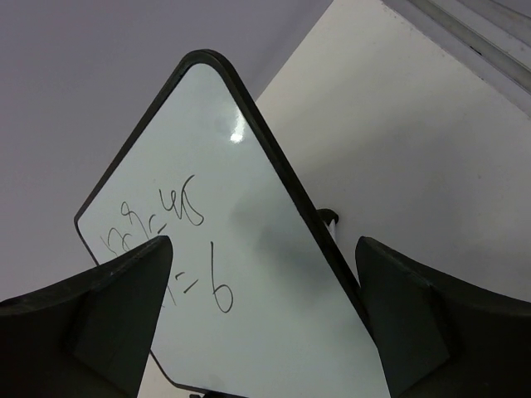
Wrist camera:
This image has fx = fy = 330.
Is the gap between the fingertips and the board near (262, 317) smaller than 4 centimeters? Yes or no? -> No.
